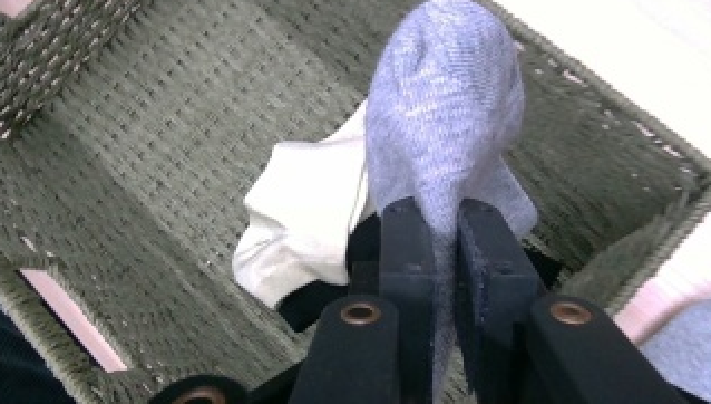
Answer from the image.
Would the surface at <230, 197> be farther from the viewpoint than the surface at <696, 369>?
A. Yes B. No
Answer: A.
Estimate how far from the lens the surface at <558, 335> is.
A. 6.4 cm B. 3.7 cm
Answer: A.
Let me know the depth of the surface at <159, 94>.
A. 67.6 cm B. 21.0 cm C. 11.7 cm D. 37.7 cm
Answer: D.
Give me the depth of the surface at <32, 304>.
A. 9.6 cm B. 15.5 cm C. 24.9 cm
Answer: C.
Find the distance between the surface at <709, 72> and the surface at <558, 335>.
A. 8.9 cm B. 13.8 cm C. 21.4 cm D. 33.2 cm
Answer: D.
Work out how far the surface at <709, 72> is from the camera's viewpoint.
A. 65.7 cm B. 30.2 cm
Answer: B.
